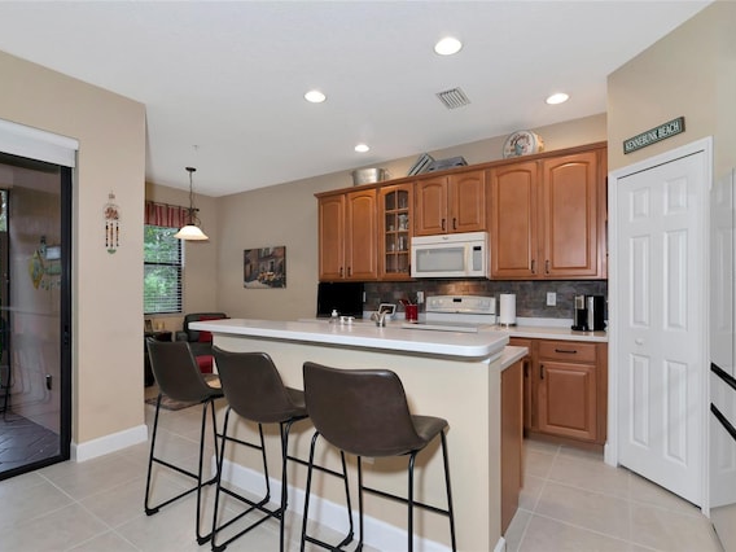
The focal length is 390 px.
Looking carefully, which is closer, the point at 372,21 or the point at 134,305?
the point at 372,21

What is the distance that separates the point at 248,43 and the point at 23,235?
216 centimetres

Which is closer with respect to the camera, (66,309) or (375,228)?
(66,309)

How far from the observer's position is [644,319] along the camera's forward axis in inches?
102

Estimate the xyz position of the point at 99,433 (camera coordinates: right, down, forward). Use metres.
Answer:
(-2.04, 1.19, 2.94)

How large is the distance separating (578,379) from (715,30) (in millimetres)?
2334

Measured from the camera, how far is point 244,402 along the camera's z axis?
72.2 inches

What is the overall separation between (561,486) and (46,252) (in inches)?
158

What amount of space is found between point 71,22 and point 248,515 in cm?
299

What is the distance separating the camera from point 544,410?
3.18 m

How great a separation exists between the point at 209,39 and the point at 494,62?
6.09 ft

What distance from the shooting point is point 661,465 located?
2.46 metres

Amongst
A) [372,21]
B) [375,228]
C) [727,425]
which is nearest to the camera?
[727,425]

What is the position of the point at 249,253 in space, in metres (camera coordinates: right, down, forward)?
(-1.84, -0.35, 6.04)

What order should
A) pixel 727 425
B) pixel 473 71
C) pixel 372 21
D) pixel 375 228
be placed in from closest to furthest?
pixel 727 425
pixel 372 21
pixel 473 71
pixel 375 228

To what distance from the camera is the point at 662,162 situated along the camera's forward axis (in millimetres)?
2458

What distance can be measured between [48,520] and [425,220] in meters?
3.57

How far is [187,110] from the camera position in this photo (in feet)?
11.1

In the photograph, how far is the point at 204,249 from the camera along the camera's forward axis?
247 inches

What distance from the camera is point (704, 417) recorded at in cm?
224

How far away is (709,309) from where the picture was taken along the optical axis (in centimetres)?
220

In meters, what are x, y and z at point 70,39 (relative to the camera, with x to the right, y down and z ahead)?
(-1.83, -1.45, 2.39)
